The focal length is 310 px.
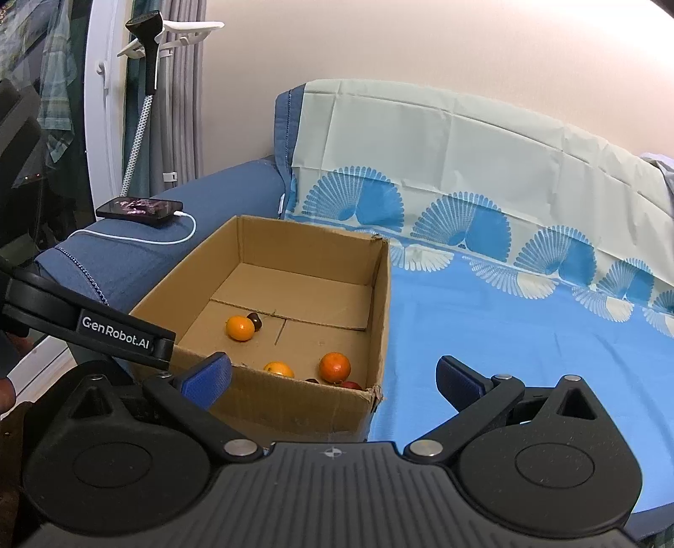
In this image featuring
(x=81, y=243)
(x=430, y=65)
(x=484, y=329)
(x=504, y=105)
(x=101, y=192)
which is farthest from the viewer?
(x=101, y=192)

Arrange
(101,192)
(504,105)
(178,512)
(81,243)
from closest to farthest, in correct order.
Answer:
(178,512), (81,243), (504,105), (101,192)

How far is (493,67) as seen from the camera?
0.66 metres

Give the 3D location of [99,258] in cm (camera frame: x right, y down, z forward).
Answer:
(-31.6, -3.2, 33.7)

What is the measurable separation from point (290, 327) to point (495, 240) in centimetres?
57.8

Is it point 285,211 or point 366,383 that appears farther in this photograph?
point 285,211

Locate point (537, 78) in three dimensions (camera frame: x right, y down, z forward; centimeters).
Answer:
(59.2, -59.3, 62.9)

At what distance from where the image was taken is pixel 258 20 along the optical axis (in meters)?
0.77

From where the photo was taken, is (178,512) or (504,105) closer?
(178,512)

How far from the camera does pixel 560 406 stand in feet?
0.21

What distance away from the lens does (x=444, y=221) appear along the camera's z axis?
0.75 metres

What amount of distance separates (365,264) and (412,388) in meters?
0.23

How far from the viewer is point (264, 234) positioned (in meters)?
0.56

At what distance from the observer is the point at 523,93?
0.67 meters

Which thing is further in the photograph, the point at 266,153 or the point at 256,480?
the point at 266,153

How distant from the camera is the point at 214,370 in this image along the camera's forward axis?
113mm

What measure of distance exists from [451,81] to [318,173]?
1.589 ft

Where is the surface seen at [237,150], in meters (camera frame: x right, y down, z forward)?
(-0.352, -0.479, 1.036)

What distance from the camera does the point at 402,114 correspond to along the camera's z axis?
0.70m

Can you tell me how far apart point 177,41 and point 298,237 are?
68.1 cm

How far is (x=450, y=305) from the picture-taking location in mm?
588

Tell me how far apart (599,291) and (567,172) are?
0.35 meters

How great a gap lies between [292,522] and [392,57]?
3.293ft
